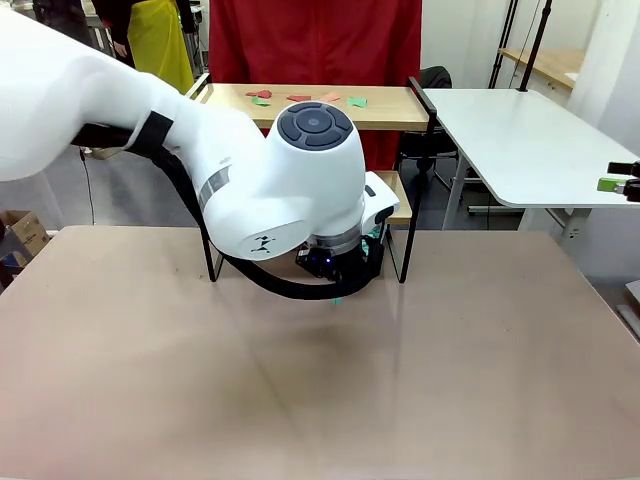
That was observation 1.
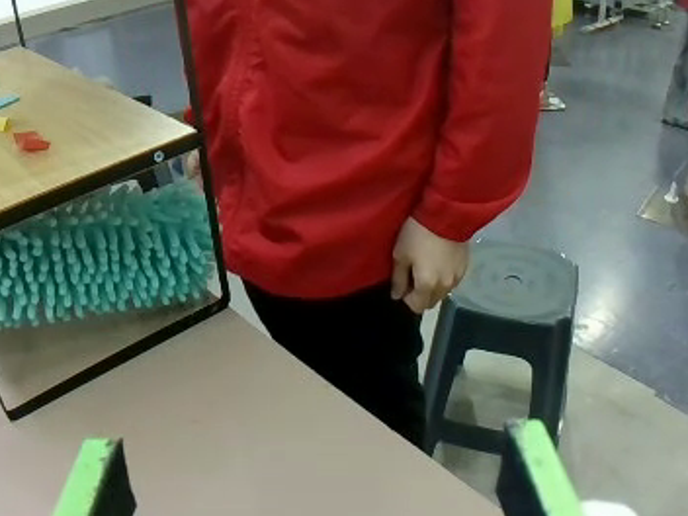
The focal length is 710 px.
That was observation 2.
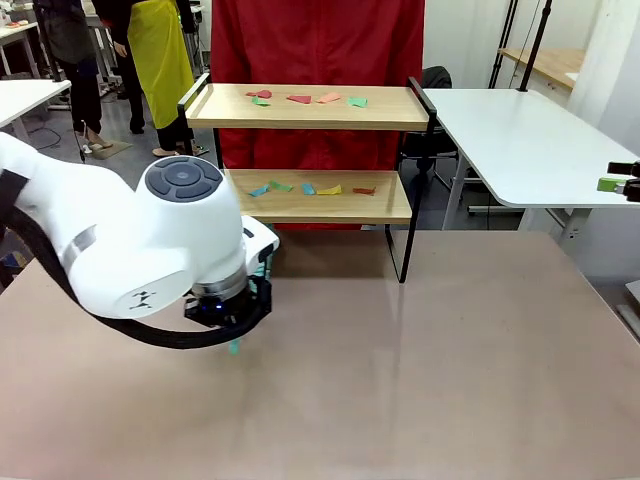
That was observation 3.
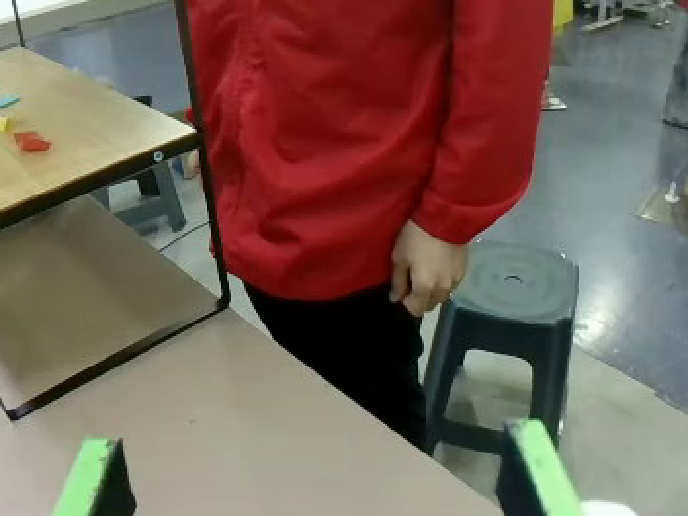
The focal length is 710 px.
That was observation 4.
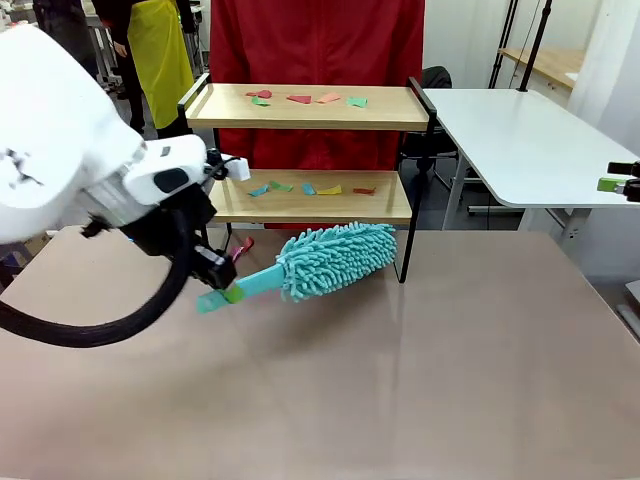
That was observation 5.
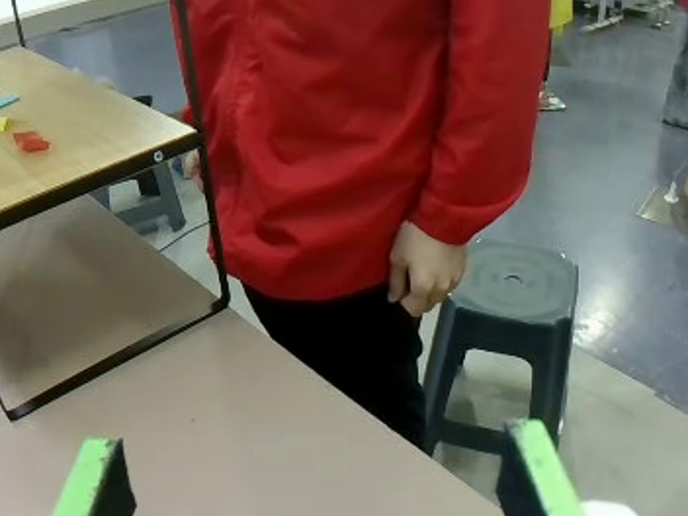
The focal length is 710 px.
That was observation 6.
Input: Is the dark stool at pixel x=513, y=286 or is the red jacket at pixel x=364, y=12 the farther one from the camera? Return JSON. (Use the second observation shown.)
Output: {"answer": "dark stool"}
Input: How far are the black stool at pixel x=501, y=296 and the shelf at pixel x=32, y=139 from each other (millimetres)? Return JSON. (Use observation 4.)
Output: {"answer_mm": 997}
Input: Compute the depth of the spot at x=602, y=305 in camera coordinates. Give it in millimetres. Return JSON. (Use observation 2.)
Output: {"answer_mm": 1911}
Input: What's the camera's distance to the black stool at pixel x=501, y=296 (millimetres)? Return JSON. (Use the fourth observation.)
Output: {"answer_mm": 1322}
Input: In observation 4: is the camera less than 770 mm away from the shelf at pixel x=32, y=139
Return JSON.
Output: {"answer": true}
